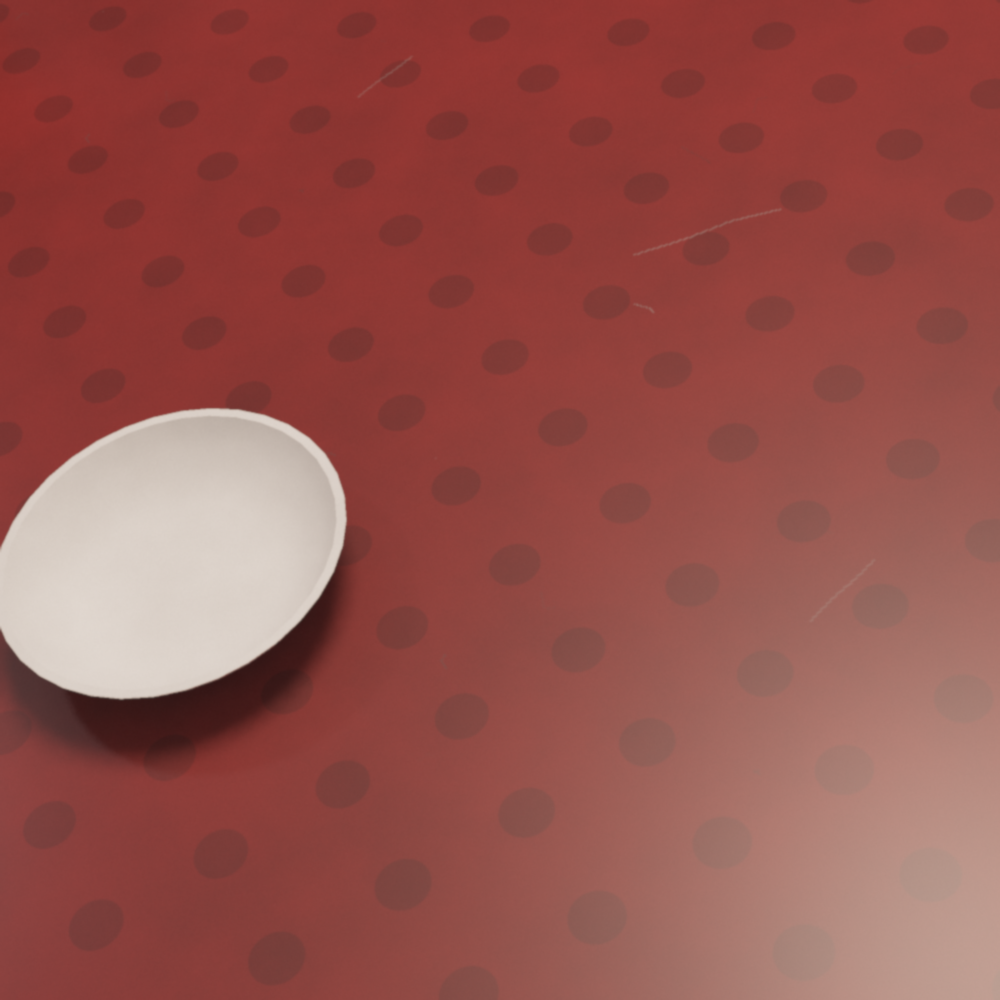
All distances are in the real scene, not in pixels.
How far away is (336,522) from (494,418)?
0.242 feet

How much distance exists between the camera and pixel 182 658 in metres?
0.66

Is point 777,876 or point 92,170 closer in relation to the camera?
point 777,876

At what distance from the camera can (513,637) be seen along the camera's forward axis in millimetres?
640

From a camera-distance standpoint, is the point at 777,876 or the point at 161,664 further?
the point at 161,664

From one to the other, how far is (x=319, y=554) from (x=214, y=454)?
0.205ft

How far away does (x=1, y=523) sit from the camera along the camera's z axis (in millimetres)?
713

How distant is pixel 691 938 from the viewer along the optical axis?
1.852ft

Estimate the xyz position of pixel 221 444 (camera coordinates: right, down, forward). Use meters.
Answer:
(-0.091, -0.018, 0.697)

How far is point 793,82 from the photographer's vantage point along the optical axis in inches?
30.55

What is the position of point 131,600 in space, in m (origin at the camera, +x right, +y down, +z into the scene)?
(-0.117, 0.032, 0.674)

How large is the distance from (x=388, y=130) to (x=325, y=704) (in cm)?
26.2

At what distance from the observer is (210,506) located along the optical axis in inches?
27.30

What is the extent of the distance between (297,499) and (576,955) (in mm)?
186

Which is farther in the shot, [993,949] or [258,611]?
[258,611]

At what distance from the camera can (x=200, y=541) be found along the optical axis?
68.5 centimetres

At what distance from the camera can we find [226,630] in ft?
2.16

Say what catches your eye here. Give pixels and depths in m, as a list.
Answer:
- bowl (170, 553): 0.684 m
